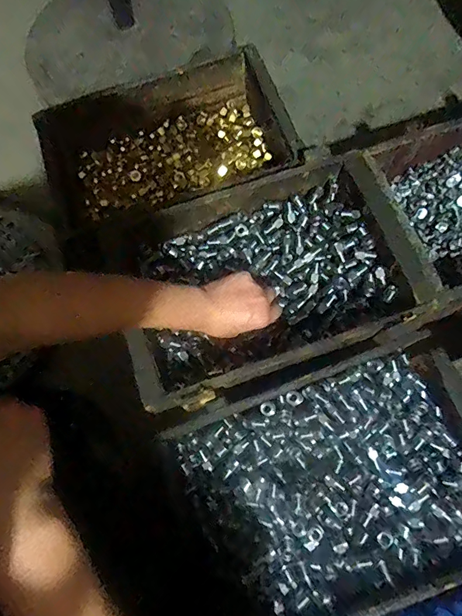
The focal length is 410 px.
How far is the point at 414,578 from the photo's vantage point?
41.7 centimetres

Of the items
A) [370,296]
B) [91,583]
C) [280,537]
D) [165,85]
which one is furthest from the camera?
[165,85]

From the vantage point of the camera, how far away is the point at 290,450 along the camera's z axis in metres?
0.476

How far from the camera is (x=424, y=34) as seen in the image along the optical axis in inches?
30.66

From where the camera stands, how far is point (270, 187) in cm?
54.8

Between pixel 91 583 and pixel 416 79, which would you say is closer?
pixel 91 583

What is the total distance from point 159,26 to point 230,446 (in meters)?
0.780

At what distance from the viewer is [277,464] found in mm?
473

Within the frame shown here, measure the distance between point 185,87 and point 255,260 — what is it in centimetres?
31.8

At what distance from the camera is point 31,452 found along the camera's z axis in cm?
26.5

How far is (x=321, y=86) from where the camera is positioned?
0.794 meters

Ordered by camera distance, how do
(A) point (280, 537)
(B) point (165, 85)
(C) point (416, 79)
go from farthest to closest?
(C) point (416, 79) > (B) point (165, 85) > (A) point (280, 537)

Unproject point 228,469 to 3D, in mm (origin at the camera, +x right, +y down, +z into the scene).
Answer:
(-2, 184, 469)

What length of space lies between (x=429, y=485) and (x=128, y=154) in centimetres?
63.3

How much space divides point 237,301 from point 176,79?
0.404m

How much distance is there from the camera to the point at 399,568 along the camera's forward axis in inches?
16.80

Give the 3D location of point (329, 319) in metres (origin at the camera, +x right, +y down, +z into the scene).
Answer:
(0.130, 0.016, 0.541)

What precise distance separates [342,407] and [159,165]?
456 millimetres

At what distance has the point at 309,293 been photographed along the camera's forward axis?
0.561m

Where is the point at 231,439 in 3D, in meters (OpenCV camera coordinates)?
(0.001, 0.153, 0.477)

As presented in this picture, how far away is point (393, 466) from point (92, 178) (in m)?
0.611

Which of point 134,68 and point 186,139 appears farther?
point 134,68

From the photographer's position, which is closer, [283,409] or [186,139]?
[283,409]
